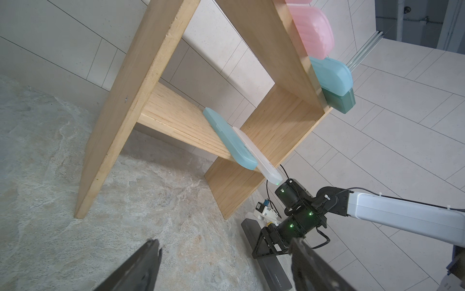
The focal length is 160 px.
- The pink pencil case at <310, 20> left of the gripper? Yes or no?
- No
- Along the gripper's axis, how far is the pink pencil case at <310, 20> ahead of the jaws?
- Around 19.3 centimetres
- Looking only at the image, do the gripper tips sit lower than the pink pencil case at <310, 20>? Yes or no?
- Yes
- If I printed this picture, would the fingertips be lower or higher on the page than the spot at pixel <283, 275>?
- Higher
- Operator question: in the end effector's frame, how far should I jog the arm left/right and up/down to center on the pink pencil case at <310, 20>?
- Right by 10.8 centimetres and up by 13.5 centimetres
